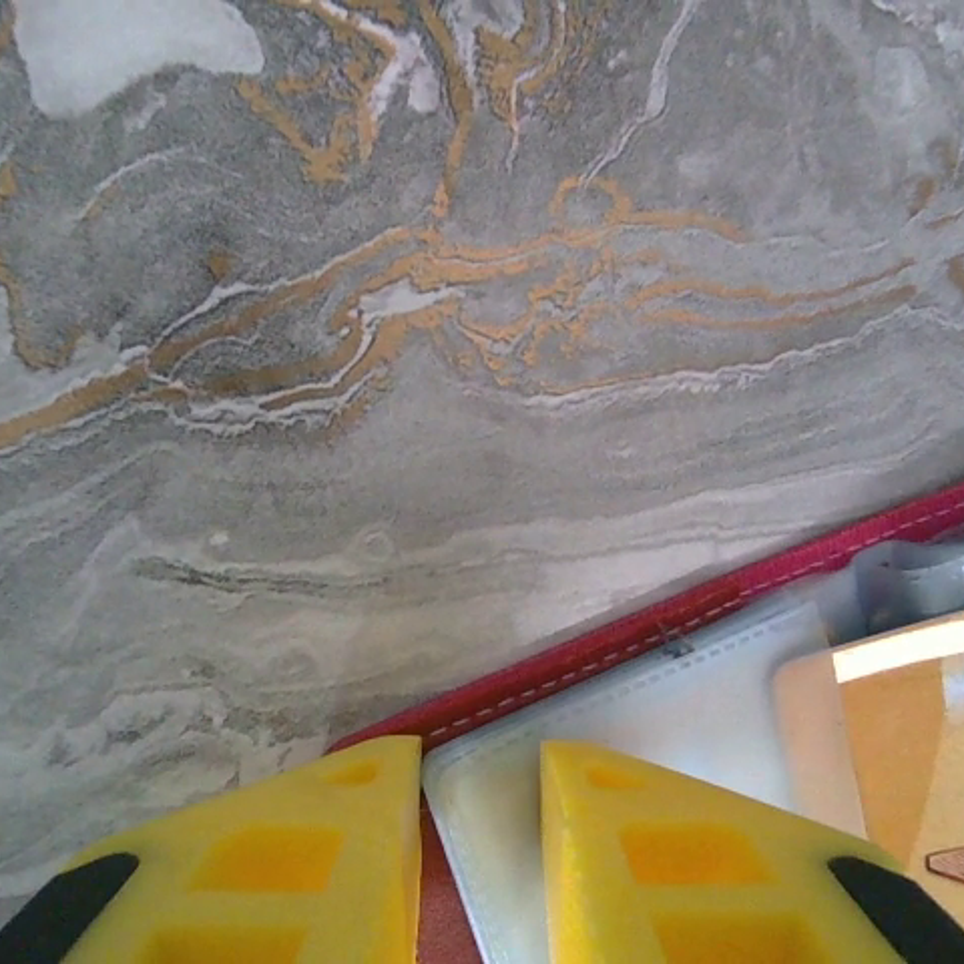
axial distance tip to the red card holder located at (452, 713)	0.2 in
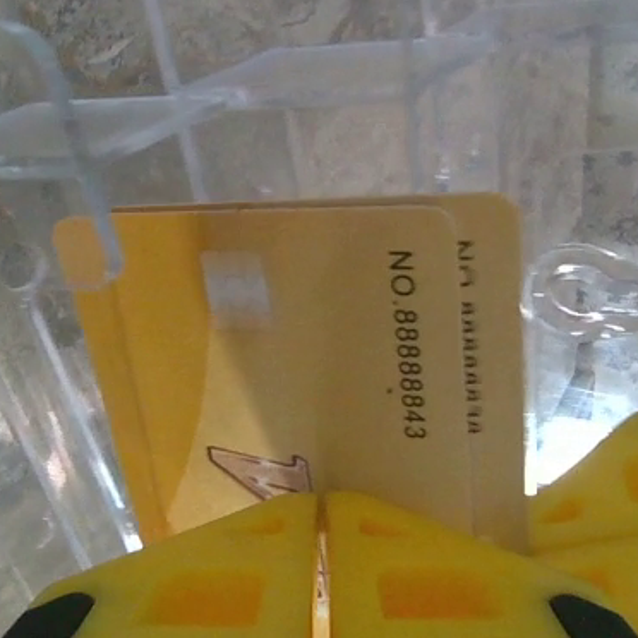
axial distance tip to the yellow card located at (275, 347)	0.2 in
